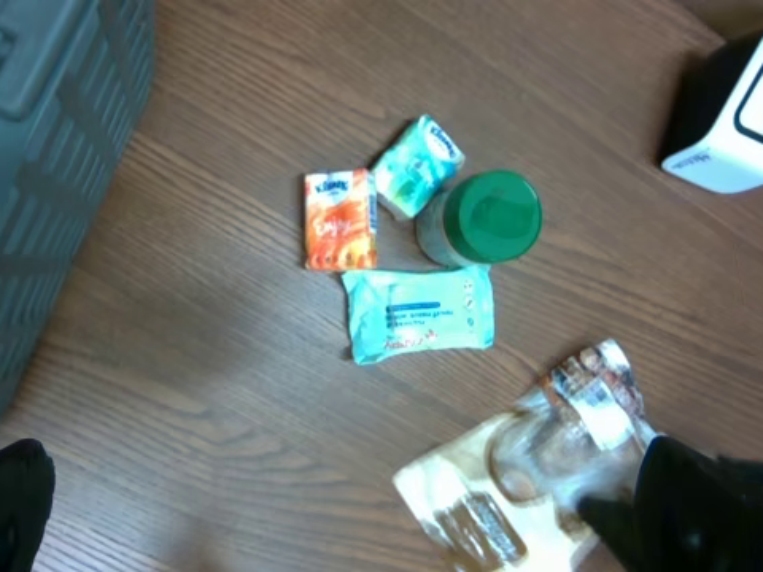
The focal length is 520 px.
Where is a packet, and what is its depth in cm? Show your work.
Pixel: (418, 310)
Opposite edges: (350, 318), (492, 300)
Apparent span = sqrt((492 - 350)^2 + (318 - 300)^2) = 143 px
Actual span: about 12.4 cm
Distance from the camera = focal length * actual span / apparent span = 520 * 12.4 / 143 = 45.1 cm
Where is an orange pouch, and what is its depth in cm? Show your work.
Pixel: (337, 191)
Opposite edges: (340, 172), (340, 269)
Apparent span = 269 - 172 = 97 px
Actual span: about 7.6 cm
Distance from the camera = focal length * actual span / apparent span = 520 * 7.6 / 97 = 40.7 cm
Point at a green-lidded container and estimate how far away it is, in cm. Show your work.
Pixel: (479, 221)
Opposite edges: (469, 180), (489, 263)
Apparent span = sqrt((489 - 469)^2 + (263 - 180)^2) = 85 px
Actual span: about 5.7 cm
Distance from the camera = focal length * actual span / apparent span = 520 * 5.7 / 85 = 34.9 cm
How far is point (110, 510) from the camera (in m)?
0.39
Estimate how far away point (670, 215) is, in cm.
49.4
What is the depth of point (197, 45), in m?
0.40
